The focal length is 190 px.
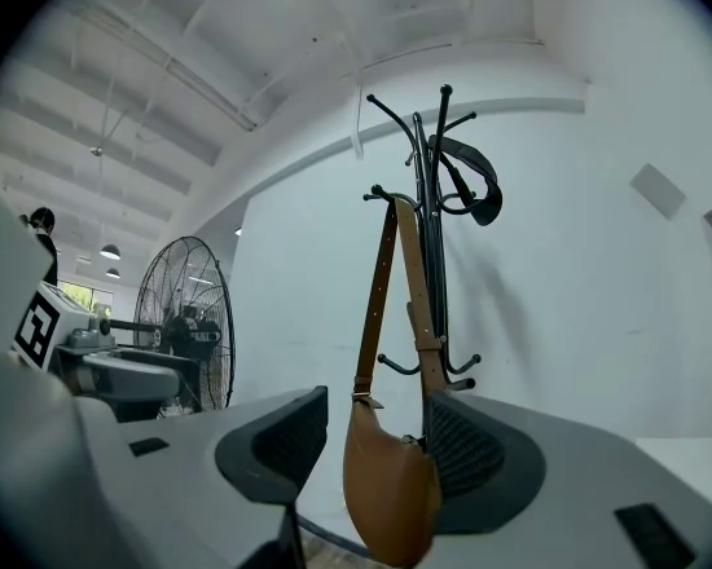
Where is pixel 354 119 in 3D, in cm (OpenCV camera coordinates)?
(-2.8, -103.5, 102.6)

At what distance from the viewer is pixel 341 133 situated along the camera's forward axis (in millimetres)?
1036

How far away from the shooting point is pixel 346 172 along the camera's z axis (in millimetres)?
990

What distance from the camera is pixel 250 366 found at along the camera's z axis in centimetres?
97.7

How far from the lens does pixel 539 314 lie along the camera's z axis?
435 millimetres

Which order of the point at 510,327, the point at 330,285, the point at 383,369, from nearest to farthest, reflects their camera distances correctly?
1. the point at 510,327
2. the point at 383,369
3. the point at 330,285

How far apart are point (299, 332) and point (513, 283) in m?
0.849

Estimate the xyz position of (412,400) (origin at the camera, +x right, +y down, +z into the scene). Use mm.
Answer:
(177, 372, 553)

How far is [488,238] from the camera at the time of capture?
0.565 m

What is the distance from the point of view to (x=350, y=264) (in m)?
0.811

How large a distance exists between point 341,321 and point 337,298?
0.326 feet

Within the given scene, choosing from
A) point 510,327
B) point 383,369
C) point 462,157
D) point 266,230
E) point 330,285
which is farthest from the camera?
point 266,230

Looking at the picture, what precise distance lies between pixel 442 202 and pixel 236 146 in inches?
128.50

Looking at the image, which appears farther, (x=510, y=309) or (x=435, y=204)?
(x=510, y=309)

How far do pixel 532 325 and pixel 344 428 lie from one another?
733mm

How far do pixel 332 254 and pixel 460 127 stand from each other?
0.883m

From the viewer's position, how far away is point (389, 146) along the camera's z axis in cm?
89.7

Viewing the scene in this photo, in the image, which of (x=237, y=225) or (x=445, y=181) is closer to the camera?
(x=445, y=181)

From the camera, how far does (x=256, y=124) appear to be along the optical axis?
6.483ft

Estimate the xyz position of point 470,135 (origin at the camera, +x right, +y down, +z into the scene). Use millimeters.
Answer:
(512, -698, 690)

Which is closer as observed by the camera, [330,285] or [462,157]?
[462,157]

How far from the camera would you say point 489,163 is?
13.42 inches

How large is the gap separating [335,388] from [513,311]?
2.212ft
